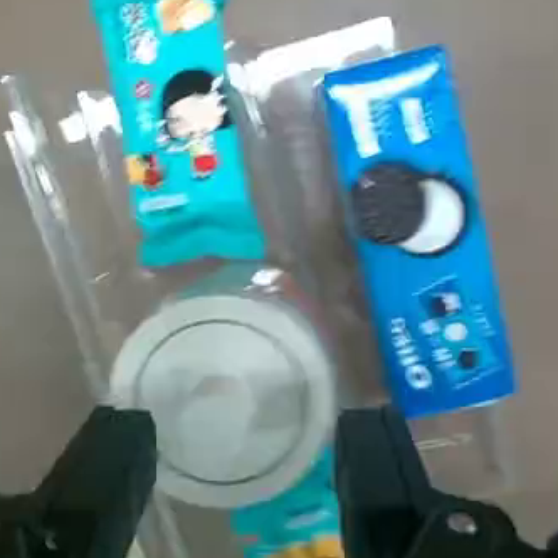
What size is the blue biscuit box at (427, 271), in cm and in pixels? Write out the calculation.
True size ≈ 17.2 cm
Edges: (380, 61), (459, 407)
Size in the image = √((459 - 380)² + (407 - 61)²) = 355 px
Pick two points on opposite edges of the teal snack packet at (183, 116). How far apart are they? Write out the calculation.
True size ≈ 4.6 cm
Edges: (121, 125), (233, 110)
Size in the image = √((233 - 121)² + (125 - 110)²) = 113 px
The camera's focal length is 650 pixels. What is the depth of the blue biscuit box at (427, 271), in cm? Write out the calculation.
Depth = focal length × true size / size in the image = 650 × 17.2 / 355 = 31.5 cm
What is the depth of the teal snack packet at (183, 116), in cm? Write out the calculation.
Depth = focal length × true size / size in the image = 650 × 4.6 / 113 = 26.5 cm
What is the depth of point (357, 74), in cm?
30.3
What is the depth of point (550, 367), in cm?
40.9
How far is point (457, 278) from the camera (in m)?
0.314
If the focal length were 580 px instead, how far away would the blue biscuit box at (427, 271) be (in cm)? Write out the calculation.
Depth = focal length × true size / size in the image = 580 × 17.2 / 355 = 28.1 cm
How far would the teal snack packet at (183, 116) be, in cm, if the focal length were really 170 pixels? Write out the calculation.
Depth = focal length × true size / size in the image = 170 × 4.6 / 113 = 6.9 cm
